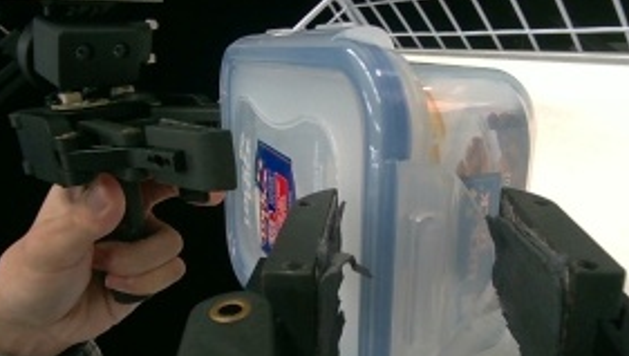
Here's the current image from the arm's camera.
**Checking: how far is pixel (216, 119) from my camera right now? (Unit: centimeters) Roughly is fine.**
24 cm

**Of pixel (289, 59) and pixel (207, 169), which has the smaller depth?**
pixel (289, 59)

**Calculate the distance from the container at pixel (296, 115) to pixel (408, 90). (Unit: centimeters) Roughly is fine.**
6 cm

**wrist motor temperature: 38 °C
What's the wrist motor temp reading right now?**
38 °C

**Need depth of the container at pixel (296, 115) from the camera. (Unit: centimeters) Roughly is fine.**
15 cm

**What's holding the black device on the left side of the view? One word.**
Hand

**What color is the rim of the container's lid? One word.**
Blue

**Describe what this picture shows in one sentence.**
A clear plastic container with a blue-rimmed lid sits in front of black gripper jaws, with a hand holding another black device on the left and white wire mesh behind.

